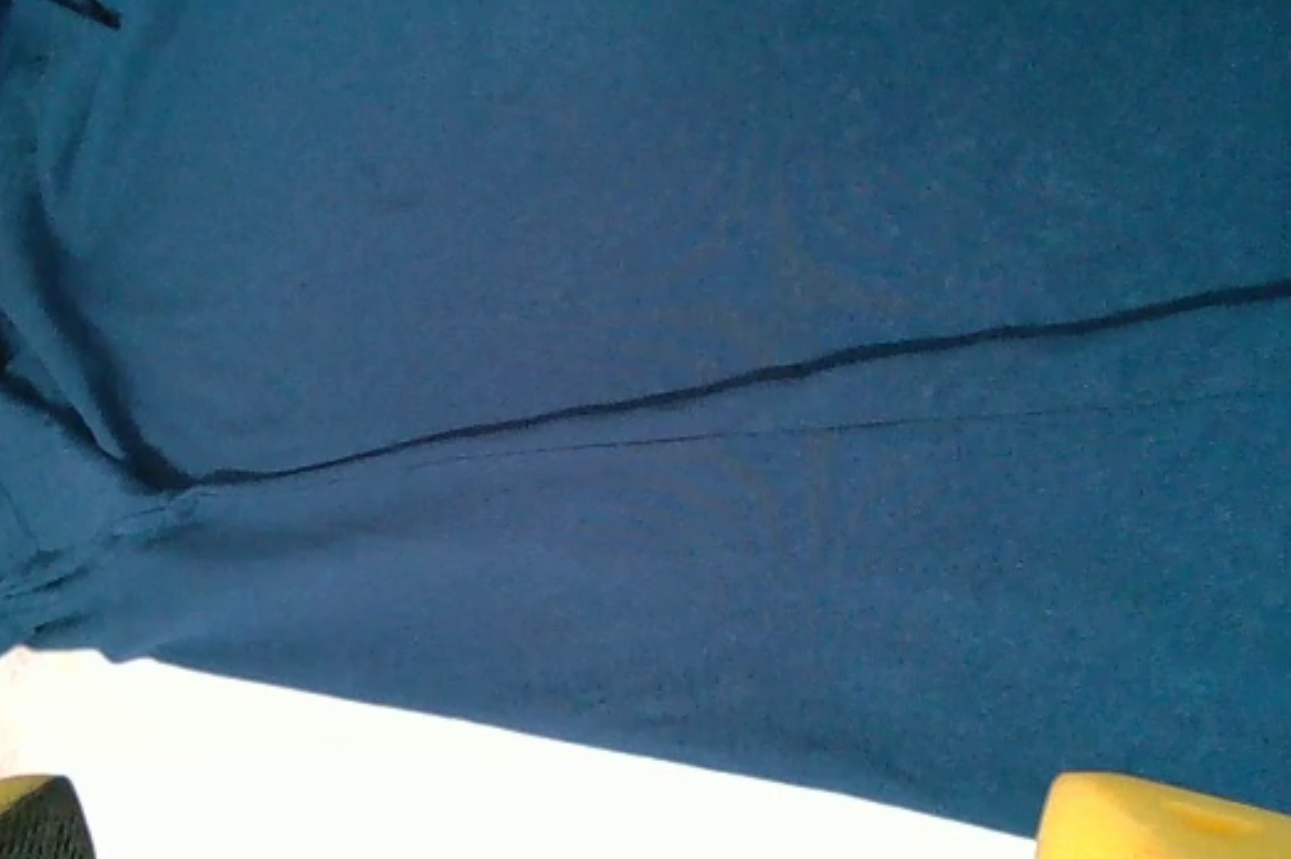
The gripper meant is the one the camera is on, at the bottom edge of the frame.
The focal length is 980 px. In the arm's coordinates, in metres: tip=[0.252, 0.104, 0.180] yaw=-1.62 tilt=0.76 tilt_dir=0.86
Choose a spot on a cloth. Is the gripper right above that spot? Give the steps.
Cloth: at (702, 309)
Going straight down, the gripper lands at: (983, 598)
Offset right in the image ≈ -0.073 m
Offset up in the image ≈ 0.074 m
Image right, in the arm's axes = (cos(yaw), sin(yaw)) = (cos(-1.62), sin(-1.62)) = (-0.049, -0.999)
Image up, in the arm's axes = (-sin(yaw), cos(yaw)) = (0.999, -0.049)
Move = offset right × image right + offset up × image up = -0.073 × (-0.049, -0.999) + 0.074 × (0.999, -0.049) = (0.078, 0.069) m
Goal = tip + move = (0.252, 0.104) + (0.078, 0.069) = (0.330, 0.173) m
Length of the move = √(0.078² + 0.069²) = 0.104 m
Lined up (within 0.02 m)? 0.104 ≥ 0.02, so no
